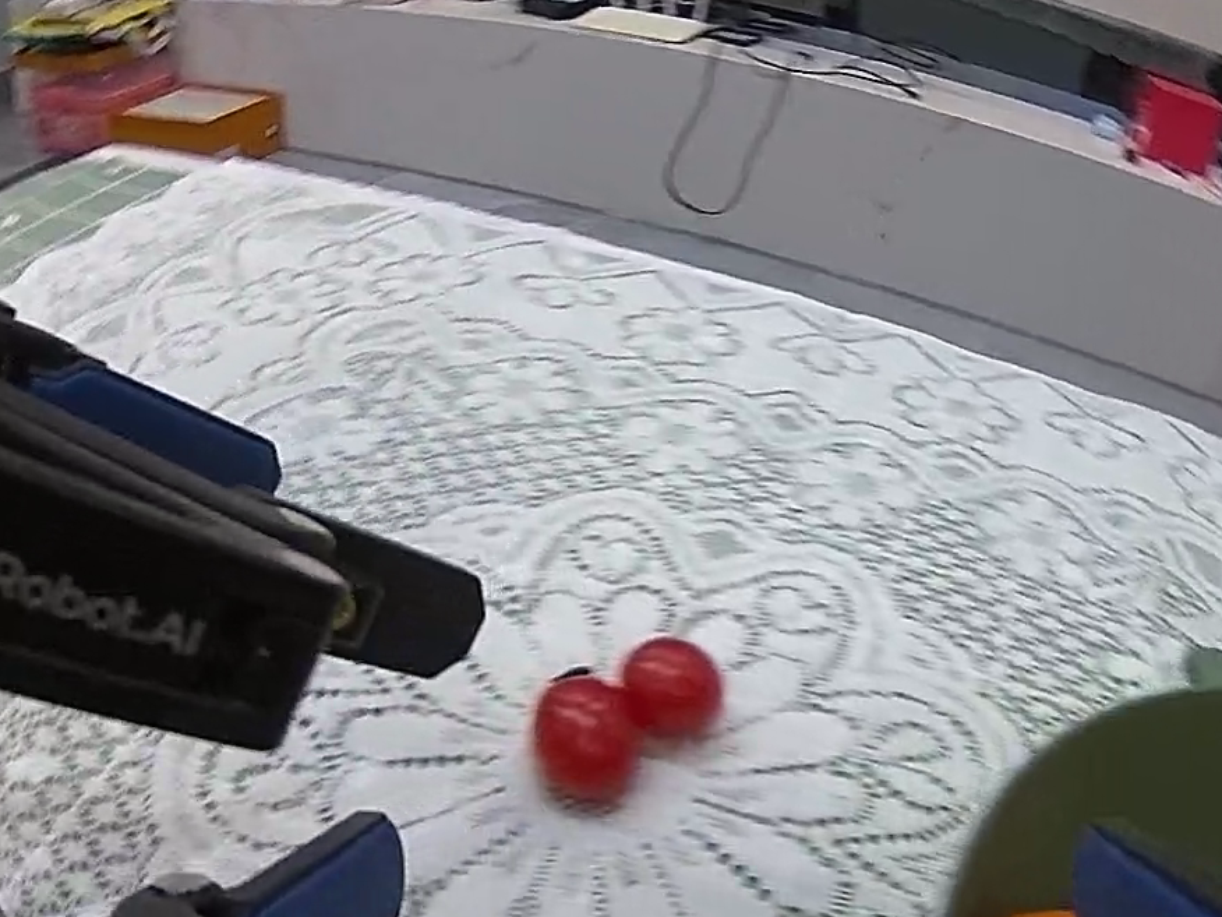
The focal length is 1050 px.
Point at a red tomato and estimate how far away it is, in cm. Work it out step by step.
Position in the image: (675, 692)
Edges: (671, 638), (671, 736)
Size in pixels = 736 - 638 = 98 px
True size ≈ 2.8 cm
Distance = focal length × true size / size in pixels = 1050 × 2.8 / 98 = 30.0 cm
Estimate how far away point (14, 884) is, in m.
0.222
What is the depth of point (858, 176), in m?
1.476
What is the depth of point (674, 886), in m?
0.265
